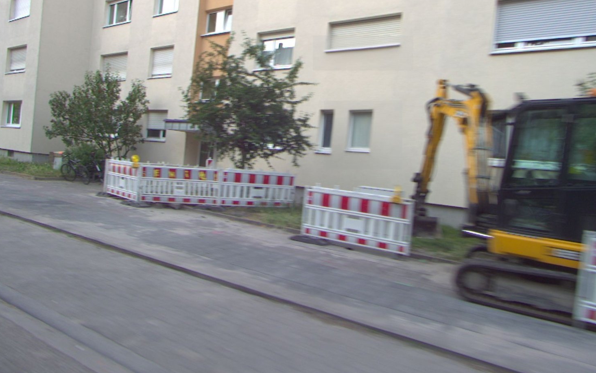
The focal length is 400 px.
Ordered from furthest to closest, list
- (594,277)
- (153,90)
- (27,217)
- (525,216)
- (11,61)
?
(11,61) → (153,90) → (27,217) → (525,216) → (594,277)

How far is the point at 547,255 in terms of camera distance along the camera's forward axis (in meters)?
4.96

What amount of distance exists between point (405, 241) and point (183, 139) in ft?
37.5

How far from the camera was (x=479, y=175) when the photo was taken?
249 inches

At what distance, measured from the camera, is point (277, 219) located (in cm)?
948

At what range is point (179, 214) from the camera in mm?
10002

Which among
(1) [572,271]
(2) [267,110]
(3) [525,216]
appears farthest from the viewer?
(2) [267,110]

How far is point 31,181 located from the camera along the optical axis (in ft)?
46.2

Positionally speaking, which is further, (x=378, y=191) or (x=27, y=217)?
(x=378, y=191)

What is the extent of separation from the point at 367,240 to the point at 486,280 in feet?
8.36

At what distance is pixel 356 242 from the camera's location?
7674mm

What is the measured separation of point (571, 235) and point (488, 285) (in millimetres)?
1111

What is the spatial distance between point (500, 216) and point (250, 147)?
7.73 m

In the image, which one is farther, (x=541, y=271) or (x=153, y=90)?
(x=153, y=90)

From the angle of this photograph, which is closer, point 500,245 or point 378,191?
point 500,245

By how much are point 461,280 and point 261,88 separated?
669 centimetres

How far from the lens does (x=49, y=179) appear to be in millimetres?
14870

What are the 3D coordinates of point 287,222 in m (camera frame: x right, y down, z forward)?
(-0.26, 0.80, 9.45)

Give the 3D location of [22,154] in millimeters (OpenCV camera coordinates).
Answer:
(-14205, -1613, 20145)

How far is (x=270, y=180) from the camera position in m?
11.1

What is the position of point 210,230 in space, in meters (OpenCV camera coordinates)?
(-1.84, 0.88, 8.32)

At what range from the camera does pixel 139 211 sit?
9672 millimetres

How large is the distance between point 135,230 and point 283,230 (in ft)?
10.4
